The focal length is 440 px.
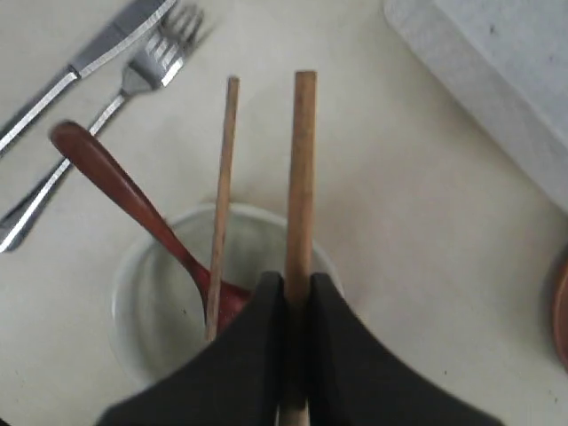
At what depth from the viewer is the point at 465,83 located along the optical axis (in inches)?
9.24

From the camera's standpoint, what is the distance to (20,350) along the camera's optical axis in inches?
11.56

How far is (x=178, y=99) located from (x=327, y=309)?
210mm

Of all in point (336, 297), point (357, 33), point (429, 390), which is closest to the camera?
point (429, 390)

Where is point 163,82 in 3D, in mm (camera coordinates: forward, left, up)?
(269, 73, 69)

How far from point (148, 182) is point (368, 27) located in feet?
0.546

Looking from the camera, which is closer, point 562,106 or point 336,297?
point 336,297

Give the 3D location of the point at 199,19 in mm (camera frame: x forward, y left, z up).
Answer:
(266, 51, 106)

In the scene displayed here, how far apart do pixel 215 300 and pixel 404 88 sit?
169 mm

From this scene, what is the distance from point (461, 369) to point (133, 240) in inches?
9.22

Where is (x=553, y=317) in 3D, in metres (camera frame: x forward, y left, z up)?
(0.284, -0.174, -0.079)

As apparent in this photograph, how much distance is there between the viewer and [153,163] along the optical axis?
276 mm

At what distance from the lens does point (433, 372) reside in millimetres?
297

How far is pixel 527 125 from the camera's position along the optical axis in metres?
0.211

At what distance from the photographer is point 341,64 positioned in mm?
269

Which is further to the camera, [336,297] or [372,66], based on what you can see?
[372,66]

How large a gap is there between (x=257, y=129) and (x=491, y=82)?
0.132 metres

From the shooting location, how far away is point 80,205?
281 millimetres

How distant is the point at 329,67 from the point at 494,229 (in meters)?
0.147

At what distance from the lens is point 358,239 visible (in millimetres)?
283

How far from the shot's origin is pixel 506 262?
28.6 centimetres

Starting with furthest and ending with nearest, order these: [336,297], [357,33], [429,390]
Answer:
[357,33] → [336,297] → [429,390]

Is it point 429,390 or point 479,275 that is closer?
point 429,390
